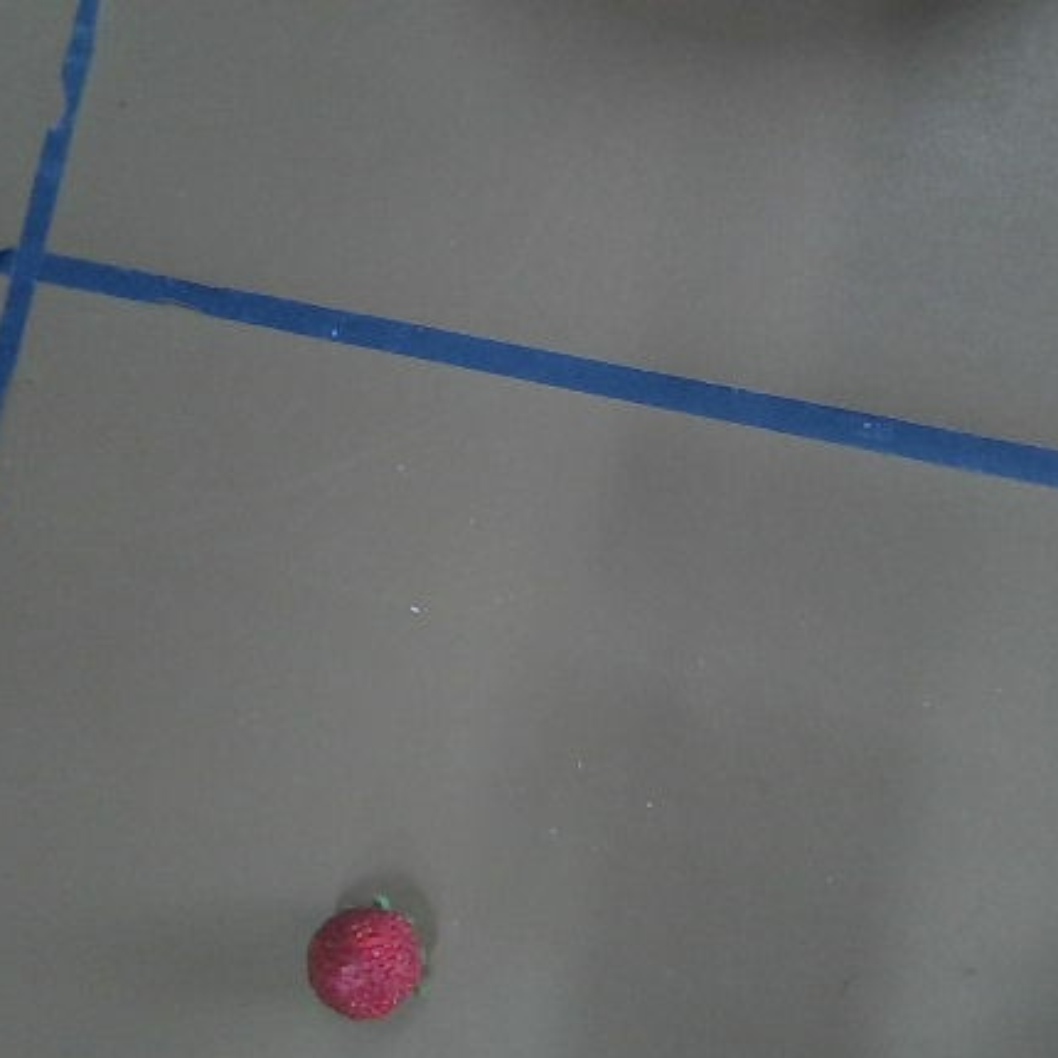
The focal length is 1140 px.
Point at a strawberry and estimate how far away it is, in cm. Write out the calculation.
Position in the image: (365, 953)
Edges: (340, 911), (390, 1010)
Apparent size = √((390 - 340)² + (1010 - 911)²) = 111 px
True size ≈ 3.1 cm
Depth = focal length × true size / apparent size = 1140 × 3.1 / 111 = 31.8 cm
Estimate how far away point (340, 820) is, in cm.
34.3
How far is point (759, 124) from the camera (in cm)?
32.7
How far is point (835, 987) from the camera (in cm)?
31.4
